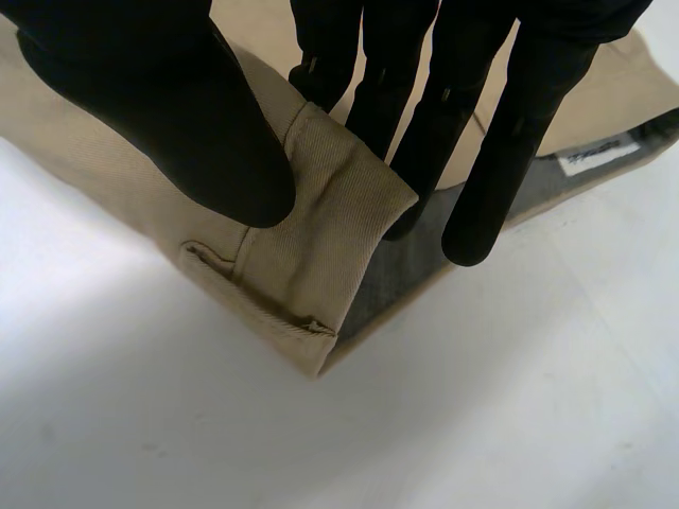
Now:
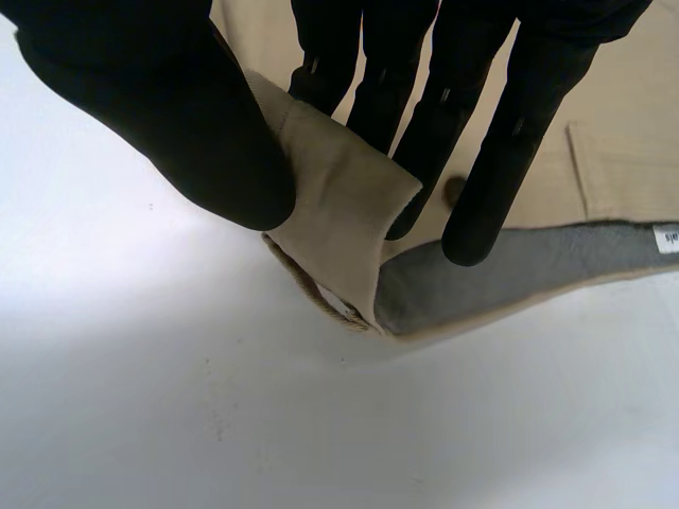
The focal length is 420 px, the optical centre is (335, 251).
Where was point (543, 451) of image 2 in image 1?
[472, 438]
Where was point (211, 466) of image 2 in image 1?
out of view
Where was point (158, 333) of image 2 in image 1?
out of view
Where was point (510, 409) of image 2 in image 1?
[429, 403]
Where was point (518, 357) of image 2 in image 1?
[427, 343]
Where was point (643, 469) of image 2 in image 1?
[572, 427]
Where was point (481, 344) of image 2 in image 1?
[384, 338]
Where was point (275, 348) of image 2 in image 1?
[141, 404]
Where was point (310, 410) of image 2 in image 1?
[198, 468]
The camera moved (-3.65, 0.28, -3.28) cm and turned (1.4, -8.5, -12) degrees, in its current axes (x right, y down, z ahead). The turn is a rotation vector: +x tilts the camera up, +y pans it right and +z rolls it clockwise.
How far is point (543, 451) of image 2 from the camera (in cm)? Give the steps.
Match in image 1: (472, 438)
Lens distortion: small
With the camera's turn undone = (472, 438) rotated by (-1.4, 8.5, 12) degrees = (499, 494)
Disparity in x = 499 - 543 = -44 px
Pixels from centre = 499 - 335 = 164 px
Depth = (focal length * move right - pixels from centre * move ahead) / disparity = (420 * (-3.65) - 164 * (-3.28)) / (-44) = (-1533 - (-537.92)) / (-44) = -995.08 / (-44) = 22.6 cm
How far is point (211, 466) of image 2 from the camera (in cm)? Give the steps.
Match in image 1: out of view, so can't triangulate
Depth ≈ 20.3 cm
